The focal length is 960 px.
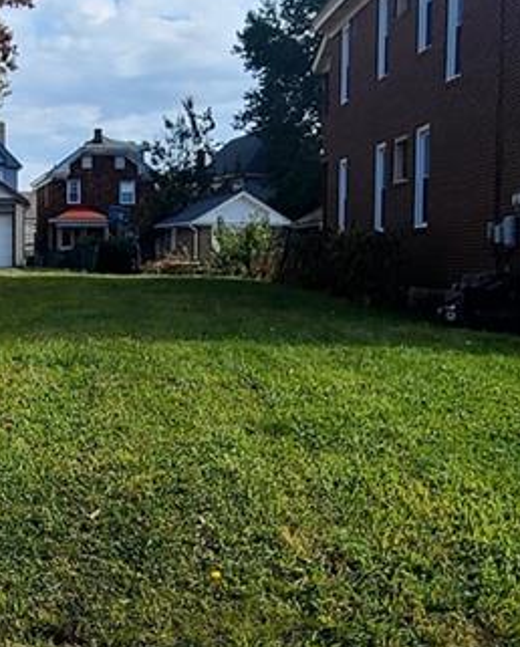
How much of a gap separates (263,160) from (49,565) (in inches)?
1964

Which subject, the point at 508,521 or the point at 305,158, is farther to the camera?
the point at 305,158

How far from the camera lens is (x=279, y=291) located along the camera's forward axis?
1642 centimetres

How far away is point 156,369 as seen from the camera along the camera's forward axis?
6788 millimetres

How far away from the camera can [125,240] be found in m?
41.5

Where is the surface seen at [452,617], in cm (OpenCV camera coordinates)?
(67, 105, 361)

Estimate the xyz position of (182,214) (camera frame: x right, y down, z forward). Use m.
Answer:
(-3.82, -5.32, 46.68)

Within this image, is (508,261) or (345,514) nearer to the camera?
(345,514)

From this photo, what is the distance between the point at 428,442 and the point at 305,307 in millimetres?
7395

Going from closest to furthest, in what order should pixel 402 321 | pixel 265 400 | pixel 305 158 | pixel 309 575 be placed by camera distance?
pixel 309 575 < pixel 265 400 < pixel 402 321 < pixel 305 158

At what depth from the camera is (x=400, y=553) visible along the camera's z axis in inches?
157

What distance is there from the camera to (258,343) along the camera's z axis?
8.29 meters

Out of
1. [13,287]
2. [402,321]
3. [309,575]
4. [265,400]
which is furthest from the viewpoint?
[13,287]

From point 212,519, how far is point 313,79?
4366cm

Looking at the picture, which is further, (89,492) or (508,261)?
(508,261)

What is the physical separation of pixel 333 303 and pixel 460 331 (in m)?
3.68

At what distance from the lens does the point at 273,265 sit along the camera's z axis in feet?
73.3

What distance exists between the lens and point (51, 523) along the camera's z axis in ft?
13.1

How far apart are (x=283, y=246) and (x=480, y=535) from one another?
1734 centimetres

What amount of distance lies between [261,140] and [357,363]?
46105mm

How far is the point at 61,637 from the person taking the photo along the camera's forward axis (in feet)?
10.8

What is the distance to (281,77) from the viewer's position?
46786 millimetres

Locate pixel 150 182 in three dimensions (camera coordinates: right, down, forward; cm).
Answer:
(-654, -838, 5650)
